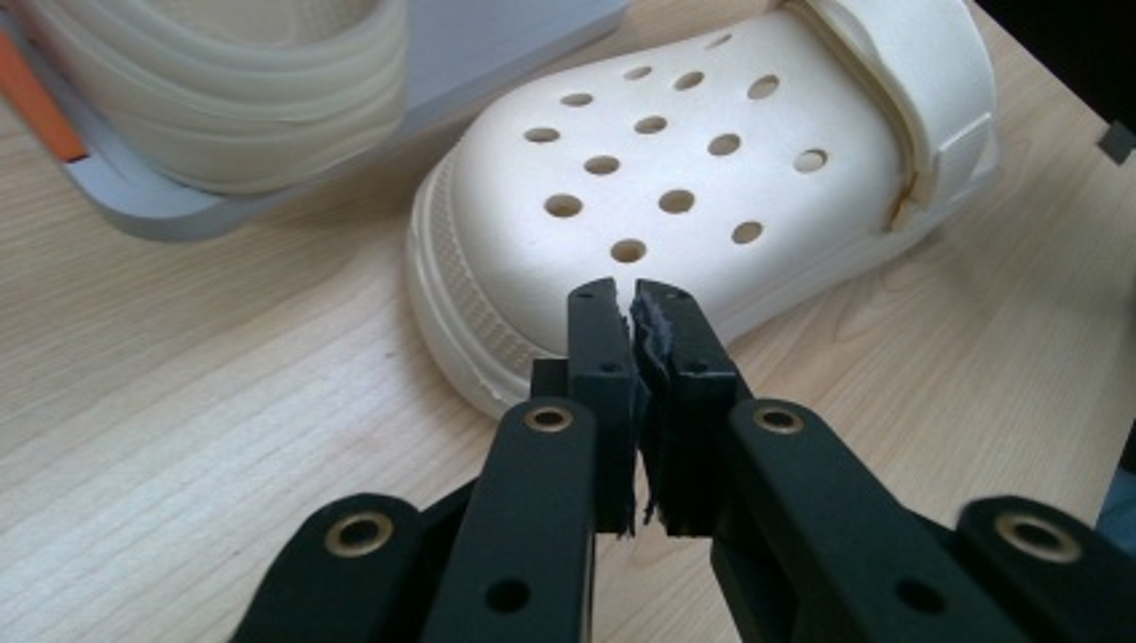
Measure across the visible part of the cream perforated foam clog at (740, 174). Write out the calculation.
True size: about 18.4 cm
Edges: (411, 281), (992, 94)
Size in the image = sqrt((992 - 411)^2 + (281 - 94)^2) = 610 px
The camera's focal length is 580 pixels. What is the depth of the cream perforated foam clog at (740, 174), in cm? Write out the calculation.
Distance = focal length * true size / size in the image = 580 * 18.4 / 610 = 17.5 cm
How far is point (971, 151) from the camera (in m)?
0.18
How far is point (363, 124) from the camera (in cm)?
16.6
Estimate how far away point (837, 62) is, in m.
0.17
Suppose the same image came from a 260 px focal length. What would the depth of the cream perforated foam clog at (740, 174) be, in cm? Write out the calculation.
Distance = focal length * true size / size in the image = 260 * 18.4 / 610 = 7.8 cm
